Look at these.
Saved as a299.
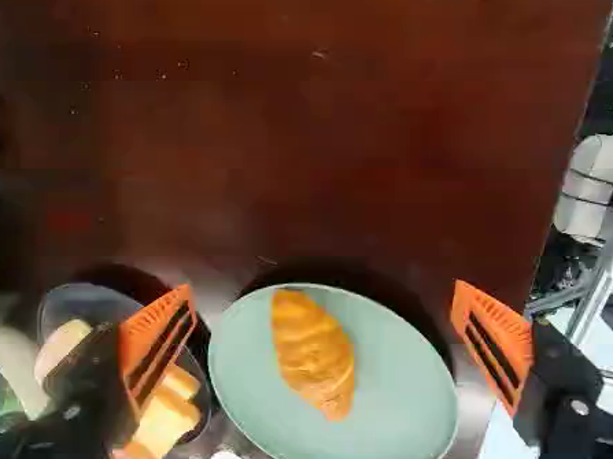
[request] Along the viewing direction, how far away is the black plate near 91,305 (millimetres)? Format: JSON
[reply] {"answer_mm": 399}
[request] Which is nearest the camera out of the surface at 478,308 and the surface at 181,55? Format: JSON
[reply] {"answer": "surface at 478,308"}
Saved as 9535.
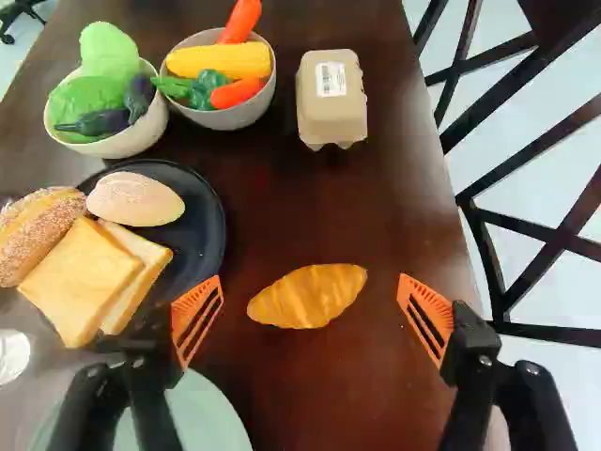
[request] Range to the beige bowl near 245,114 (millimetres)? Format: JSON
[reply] {"answer_mm": 304}
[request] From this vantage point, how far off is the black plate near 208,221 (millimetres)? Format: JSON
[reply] {"answer_mm": 296}
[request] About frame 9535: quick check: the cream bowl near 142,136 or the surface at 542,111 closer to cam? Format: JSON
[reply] {"answer": "cream bowl near 142,136"}
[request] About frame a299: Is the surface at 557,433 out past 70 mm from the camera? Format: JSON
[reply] {"answer": true}
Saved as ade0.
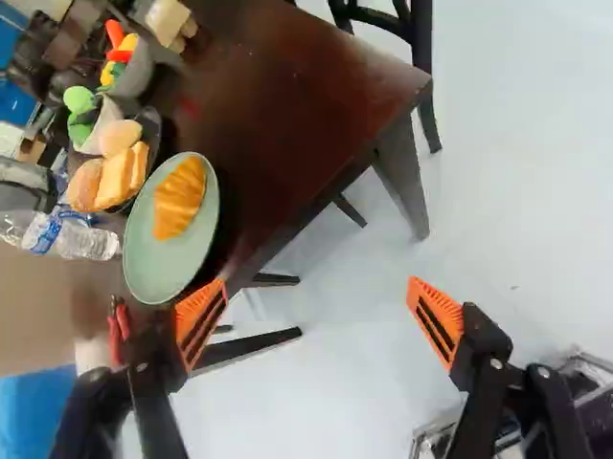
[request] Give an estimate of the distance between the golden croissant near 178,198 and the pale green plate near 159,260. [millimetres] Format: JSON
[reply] {"answer_mm": 118}
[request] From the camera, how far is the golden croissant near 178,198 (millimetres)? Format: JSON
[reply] {"answer_mm": 326}
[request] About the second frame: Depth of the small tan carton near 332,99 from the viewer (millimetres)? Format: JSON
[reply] {"answer_mm": 283}
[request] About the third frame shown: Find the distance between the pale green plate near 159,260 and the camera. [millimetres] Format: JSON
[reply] {"answer_mm": 372}
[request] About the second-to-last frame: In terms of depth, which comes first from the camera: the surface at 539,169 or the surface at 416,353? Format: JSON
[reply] {"answer": "surface at 416,353"}
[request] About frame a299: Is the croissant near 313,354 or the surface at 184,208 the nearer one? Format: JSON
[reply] {"answer": "croissant near 313,354"}
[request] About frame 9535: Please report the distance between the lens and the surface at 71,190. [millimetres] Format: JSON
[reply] {"answer_mm": 273}
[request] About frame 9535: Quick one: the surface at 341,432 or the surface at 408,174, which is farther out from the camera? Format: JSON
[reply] {"answer": "surface at 408,174"}
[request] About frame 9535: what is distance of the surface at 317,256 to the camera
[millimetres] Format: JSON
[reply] {"answer_mm": 289}
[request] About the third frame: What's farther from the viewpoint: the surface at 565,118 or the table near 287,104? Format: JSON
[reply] {"answer": "surface at 565,118"}
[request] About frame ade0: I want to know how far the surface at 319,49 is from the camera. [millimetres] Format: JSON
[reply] {"answer_mm": 309}
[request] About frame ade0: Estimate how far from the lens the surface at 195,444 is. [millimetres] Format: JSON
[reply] {"answer_mm": 1060}
